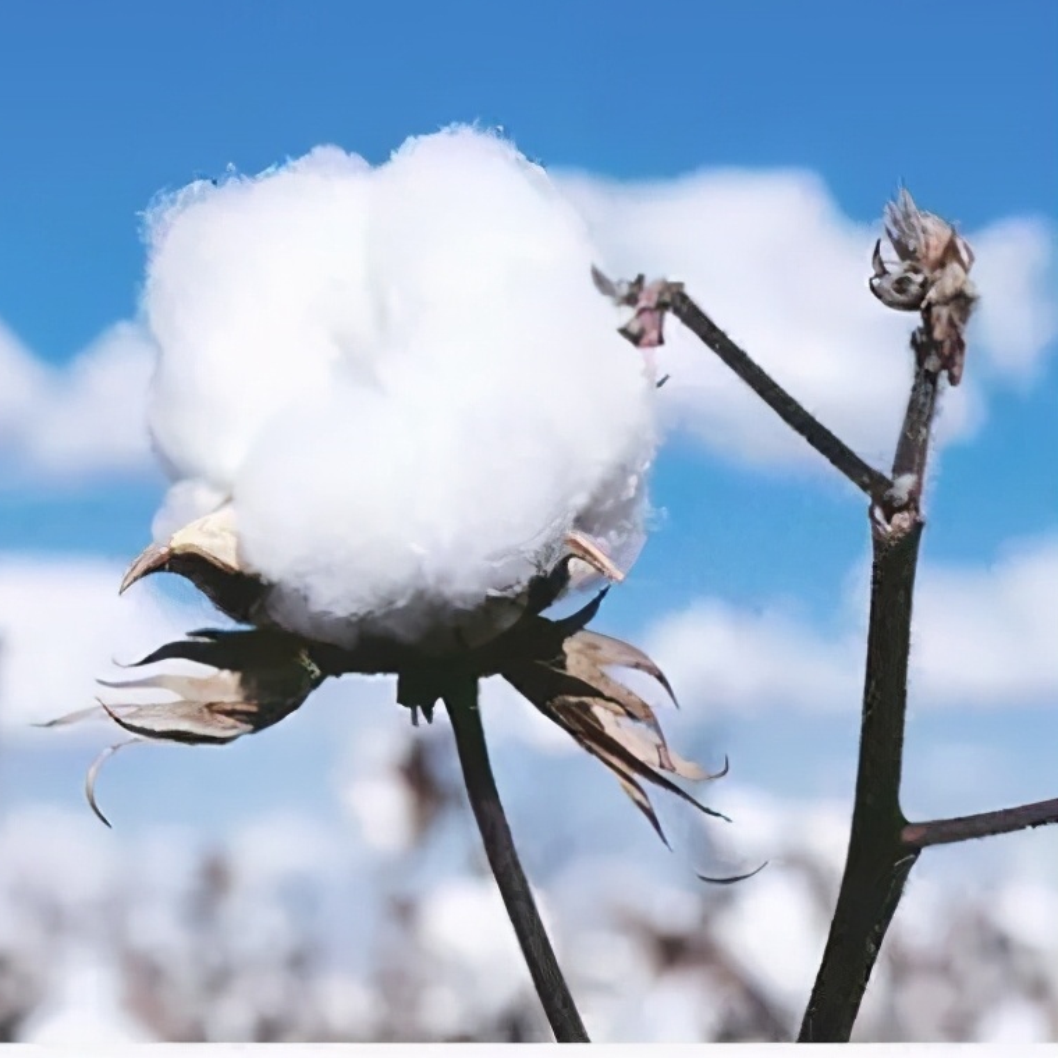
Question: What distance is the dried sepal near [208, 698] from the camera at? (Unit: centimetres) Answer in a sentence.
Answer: In camera coordinates, the dried sepal near [208, 698] has a depth of 44.3 cm.

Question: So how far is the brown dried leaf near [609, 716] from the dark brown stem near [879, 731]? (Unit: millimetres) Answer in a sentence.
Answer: Between the brown dried leaf near [609, 716] and the dark brown stem near [879, 731], the distance is 56 mm.

